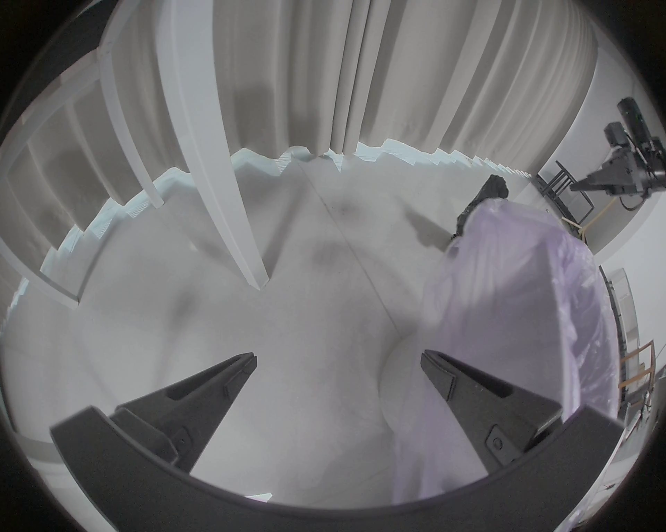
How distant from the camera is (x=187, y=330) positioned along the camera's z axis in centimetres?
21.9

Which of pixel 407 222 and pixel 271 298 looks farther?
pixel 407 222

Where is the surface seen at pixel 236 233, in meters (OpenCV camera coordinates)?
(-0.095, -0.033, 0.160)

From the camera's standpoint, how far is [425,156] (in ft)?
2.202

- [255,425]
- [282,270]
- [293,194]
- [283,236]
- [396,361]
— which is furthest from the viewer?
[293,194]

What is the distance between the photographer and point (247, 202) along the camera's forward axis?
1.201 feet

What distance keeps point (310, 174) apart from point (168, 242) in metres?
0.380

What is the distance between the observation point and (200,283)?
25.9 centimetres

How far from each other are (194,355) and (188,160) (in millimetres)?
256

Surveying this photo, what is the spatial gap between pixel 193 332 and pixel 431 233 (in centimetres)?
52.3

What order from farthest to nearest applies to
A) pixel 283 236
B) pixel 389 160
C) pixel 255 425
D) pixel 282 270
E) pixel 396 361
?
pixel 389 160
pixel 283 236
pixel 282 270
pixel 396 361
pixel 255 425

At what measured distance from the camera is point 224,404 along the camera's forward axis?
6.0 centimetres

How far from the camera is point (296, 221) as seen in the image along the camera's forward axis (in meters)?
0.356

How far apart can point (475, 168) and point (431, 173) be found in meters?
0.540

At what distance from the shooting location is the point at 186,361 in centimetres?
19.7

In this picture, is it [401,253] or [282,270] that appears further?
[401,253]

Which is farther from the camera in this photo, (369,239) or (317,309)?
(369,239)

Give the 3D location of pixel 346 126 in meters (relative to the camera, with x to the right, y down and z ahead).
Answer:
(0.034, -0.382, 0.406)

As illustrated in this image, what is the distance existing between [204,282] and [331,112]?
478mm

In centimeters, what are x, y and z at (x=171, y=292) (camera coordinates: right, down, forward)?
(-27.9, 4.3, 24.1)

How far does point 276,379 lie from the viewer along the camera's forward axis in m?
0.213

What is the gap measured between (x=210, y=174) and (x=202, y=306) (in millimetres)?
226

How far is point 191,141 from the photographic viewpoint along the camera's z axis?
7.8cm
